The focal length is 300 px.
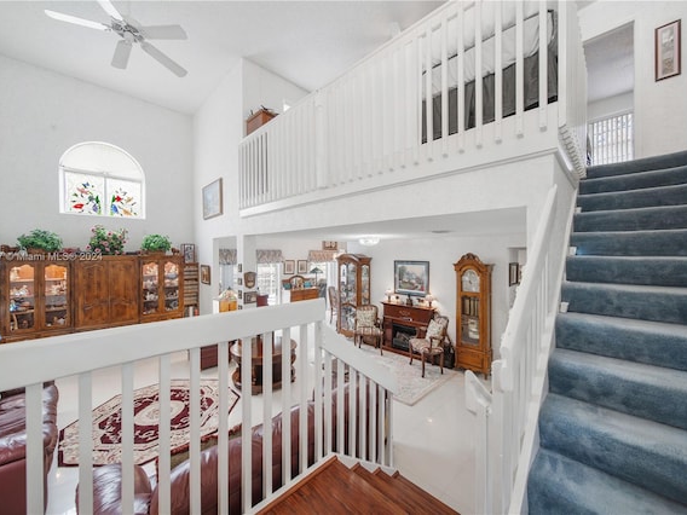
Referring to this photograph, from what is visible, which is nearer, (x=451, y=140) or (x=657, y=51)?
(x=451, y=140)

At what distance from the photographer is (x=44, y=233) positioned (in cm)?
452

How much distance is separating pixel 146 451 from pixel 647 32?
7.30 metres

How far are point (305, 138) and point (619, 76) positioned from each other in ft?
18.1

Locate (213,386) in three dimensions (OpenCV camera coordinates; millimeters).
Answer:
(-1999, 1971, 4466)

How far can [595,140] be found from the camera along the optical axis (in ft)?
18.7

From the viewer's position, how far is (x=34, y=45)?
424 centimetres

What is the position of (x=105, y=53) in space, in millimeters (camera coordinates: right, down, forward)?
(-3701, -3172, 4478)

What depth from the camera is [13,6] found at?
3.56 m

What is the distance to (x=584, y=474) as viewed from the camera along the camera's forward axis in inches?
51.7

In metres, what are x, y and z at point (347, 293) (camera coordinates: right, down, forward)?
(0.09, 0.83, 6.88)

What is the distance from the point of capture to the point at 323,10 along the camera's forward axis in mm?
3898

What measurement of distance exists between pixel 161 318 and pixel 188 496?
4947 millimetres

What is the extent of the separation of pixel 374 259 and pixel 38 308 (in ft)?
19.4

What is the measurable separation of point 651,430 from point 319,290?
6.62 metres

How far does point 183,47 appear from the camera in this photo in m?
4.40

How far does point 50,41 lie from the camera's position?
4.18 meters

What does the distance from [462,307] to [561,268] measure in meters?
3.24

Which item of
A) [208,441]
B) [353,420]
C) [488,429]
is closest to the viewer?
[488,429]

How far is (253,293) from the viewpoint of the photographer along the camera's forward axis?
461 centimetres

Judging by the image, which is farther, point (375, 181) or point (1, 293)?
point (1, 293)

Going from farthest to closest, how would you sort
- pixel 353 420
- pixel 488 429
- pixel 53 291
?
1. pixel 53 291
2. pixel 353 420
3. pixel 488 429

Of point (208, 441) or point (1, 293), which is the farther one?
point (1, 293)
